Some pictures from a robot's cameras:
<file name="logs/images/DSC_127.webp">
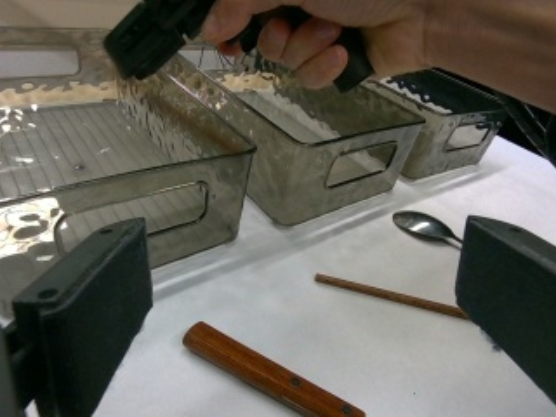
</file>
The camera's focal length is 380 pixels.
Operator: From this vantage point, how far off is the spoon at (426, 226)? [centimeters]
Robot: 33.4 cm
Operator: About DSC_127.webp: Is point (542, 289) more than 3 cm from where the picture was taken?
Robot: yes
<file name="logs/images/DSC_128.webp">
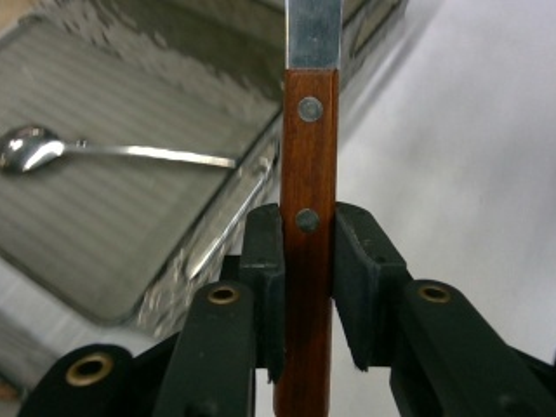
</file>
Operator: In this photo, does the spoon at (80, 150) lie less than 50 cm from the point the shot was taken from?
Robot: yes
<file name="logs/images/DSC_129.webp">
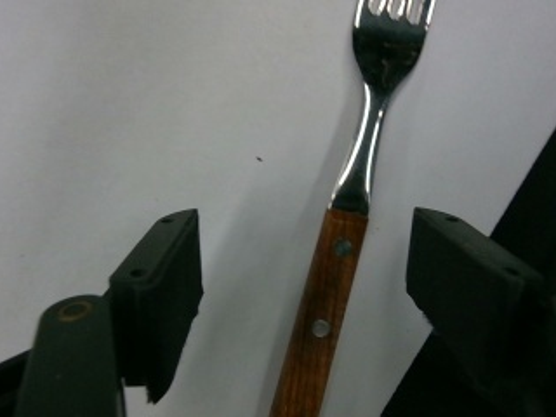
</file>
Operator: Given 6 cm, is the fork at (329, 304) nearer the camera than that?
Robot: no
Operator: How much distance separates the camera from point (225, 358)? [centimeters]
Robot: 13.5 cm
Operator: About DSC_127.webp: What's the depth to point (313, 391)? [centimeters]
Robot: 18.4 cm
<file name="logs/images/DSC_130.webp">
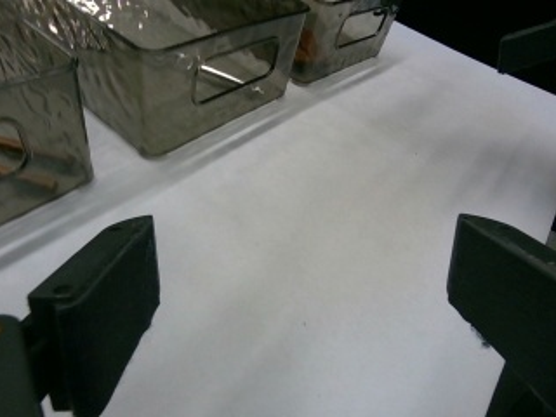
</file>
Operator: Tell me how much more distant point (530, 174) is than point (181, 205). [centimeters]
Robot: 11.3 cm
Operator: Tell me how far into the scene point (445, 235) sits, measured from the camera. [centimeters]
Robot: 26.3 cm
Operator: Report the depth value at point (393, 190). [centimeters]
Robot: 28.5 cm
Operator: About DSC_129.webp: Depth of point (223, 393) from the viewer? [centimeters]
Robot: 13.6 cm
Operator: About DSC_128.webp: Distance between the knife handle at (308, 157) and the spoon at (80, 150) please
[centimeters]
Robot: 22.1 cm
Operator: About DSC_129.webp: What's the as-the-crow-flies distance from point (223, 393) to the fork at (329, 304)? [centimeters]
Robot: 5.2 cm
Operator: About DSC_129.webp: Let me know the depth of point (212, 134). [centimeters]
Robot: 12.8 cm
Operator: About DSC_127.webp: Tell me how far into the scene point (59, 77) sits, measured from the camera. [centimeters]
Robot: 37.5 cm
